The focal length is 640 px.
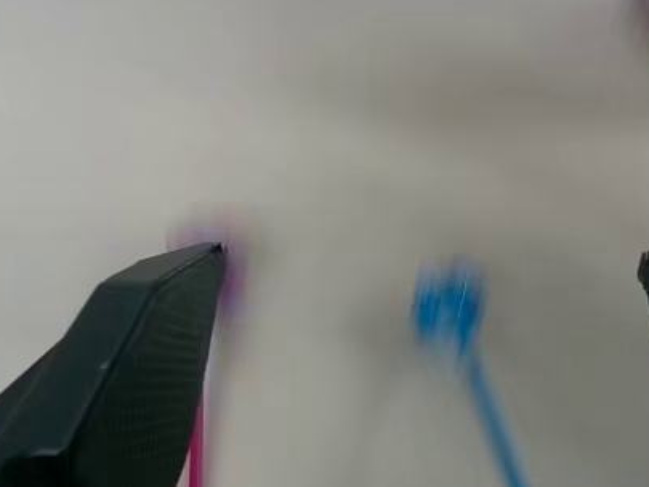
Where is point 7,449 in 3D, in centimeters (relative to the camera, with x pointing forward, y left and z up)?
(6.1, 2.9, -1.9)

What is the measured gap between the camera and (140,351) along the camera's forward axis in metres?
0.071

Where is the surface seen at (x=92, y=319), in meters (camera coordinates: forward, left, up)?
(0.072, 0.025, -0.008)

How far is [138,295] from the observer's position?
75mm

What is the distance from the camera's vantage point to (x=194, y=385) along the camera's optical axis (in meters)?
0.092

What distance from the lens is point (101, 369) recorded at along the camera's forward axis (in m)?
0.065

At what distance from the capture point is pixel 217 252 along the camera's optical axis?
101 millimetres

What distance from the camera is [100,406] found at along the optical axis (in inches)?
2.51

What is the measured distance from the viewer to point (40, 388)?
0.065 meters

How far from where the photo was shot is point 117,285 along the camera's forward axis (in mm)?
78

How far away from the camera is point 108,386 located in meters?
0.065
